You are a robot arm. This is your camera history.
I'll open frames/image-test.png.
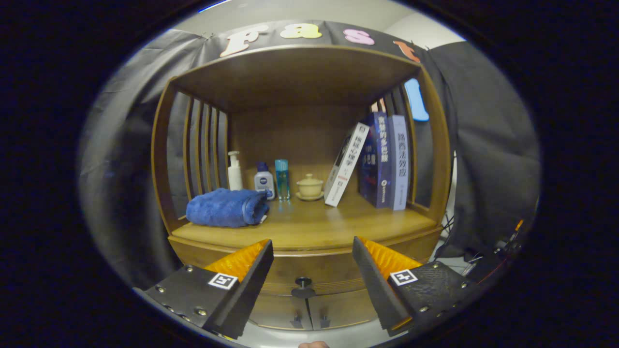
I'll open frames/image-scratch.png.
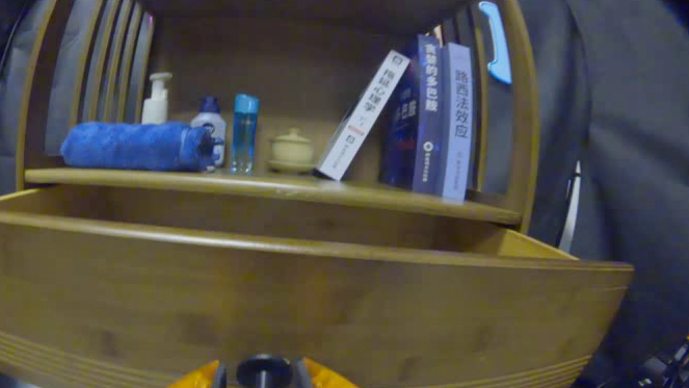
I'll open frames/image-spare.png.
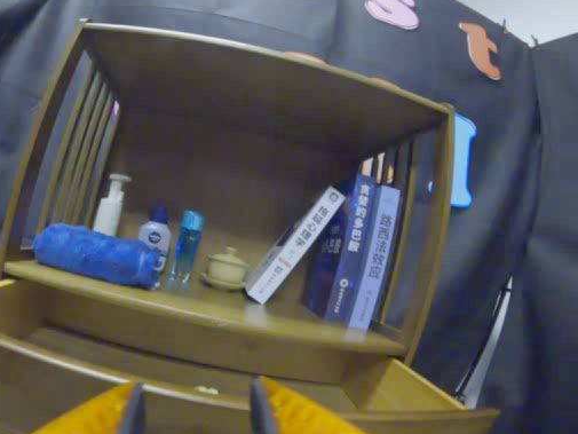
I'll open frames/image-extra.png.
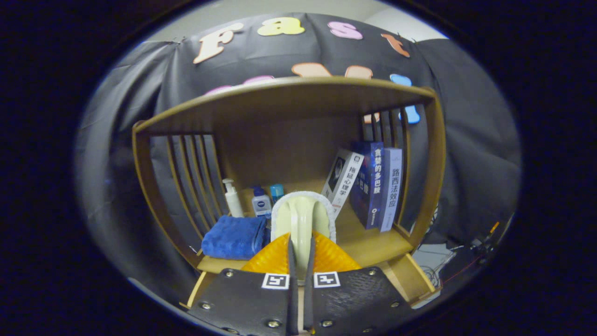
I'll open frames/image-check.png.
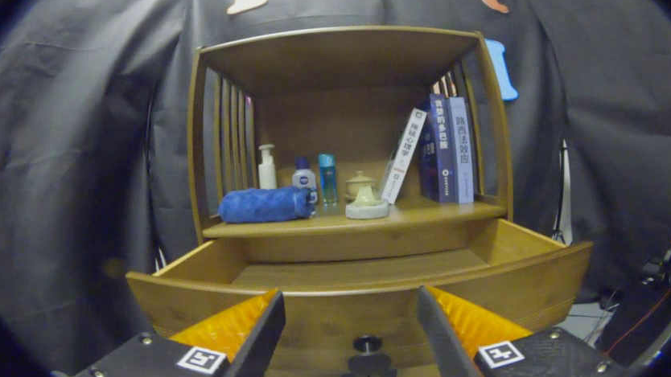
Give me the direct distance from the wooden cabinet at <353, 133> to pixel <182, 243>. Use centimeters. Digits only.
65
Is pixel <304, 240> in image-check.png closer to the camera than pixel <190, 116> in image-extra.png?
no
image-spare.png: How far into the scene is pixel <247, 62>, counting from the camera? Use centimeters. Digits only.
47
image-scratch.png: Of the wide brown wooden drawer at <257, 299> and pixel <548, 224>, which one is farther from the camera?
pixel <548, 224>
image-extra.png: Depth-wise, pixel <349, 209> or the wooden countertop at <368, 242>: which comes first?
wooden countertop at <368, 242>
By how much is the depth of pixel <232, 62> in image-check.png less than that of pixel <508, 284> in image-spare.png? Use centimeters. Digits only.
63
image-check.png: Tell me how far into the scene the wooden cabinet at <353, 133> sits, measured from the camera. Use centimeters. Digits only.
73
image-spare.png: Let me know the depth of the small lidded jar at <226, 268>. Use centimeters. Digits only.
64
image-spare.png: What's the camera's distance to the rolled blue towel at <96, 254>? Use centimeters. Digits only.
42
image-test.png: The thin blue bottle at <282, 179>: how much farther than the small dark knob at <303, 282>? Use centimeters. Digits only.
27
